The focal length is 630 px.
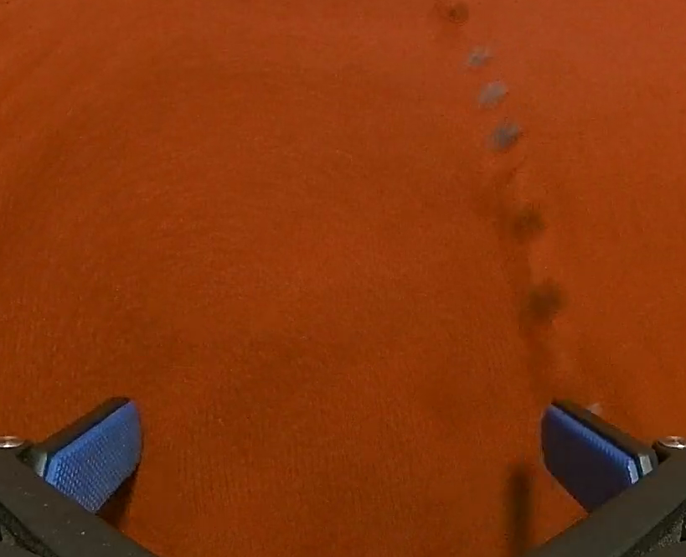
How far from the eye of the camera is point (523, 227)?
0.22 meters

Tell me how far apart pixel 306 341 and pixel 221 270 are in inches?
1.33

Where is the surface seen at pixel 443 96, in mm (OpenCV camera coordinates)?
(42, -75, 252)

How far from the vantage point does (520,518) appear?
0.16 m

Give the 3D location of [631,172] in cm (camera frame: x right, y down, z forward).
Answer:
(12.2, -4.4, 24.4)

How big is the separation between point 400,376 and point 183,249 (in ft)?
0.25

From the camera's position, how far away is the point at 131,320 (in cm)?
17.2

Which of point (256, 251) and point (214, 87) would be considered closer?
point (256, 251)

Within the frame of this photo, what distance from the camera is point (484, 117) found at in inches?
9.77

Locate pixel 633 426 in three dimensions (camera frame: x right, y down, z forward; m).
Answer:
(0.090, 0.047, 0.177)

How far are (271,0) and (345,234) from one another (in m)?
0.14

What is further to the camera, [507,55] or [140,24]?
[507,55]

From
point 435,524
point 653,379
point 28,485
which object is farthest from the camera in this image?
point 653,379

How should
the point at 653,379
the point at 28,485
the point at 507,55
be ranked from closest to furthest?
the point at 28,485 < the point at 653,379 < the point at 507,55

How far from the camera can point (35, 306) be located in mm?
167

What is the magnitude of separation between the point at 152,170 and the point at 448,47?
0.15m

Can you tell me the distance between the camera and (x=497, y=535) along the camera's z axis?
158mm

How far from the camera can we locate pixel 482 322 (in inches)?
7.53

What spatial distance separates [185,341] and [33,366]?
4.4cm

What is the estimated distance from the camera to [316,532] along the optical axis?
0.15 metres

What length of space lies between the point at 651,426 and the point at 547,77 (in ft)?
0.56

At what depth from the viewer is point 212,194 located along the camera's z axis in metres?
0.20

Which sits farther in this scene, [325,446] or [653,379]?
[653,379]
